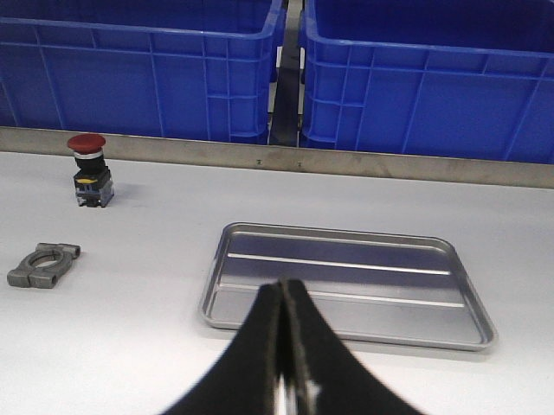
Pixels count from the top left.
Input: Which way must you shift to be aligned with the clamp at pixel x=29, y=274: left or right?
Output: Left.
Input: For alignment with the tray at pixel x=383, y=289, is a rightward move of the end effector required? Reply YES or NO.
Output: YES.
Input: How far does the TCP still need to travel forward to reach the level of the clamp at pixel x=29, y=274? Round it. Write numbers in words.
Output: Eight inches.
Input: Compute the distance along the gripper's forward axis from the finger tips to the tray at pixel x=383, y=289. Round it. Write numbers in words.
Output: Nine inches.
